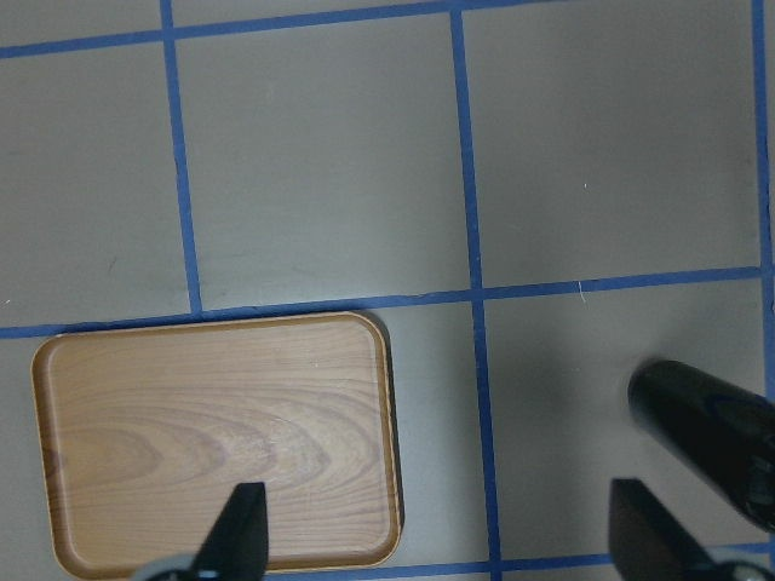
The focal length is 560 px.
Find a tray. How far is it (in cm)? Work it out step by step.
Location: (158, 418)
Opposite edges: (43, 463), (394, 436)
Span in the image = √((394 − 43)² + (463 − 436)²) = 352 px
True span ≈ 31.4 cm
Distance = focal length × true span ÷ span in the image = 560 × 31.4 ÷ 352 = 50.0 cm
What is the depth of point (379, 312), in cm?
48.4
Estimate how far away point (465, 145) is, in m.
0.47
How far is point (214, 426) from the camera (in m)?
0.49
